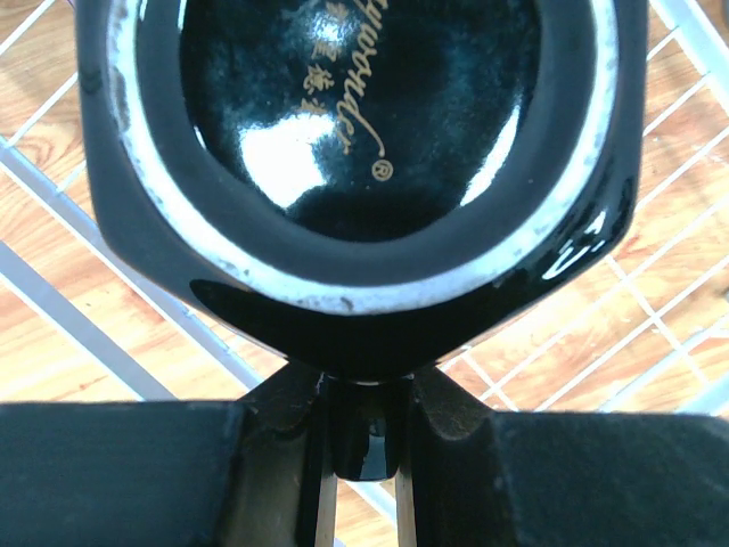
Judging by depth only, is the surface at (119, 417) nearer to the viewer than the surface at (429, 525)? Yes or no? Yes
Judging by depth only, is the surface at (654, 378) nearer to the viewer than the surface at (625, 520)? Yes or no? No
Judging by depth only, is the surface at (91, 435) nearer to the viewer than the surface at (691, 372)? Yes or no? Yes
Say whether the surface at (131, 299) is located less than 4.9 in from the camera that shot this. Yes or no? No
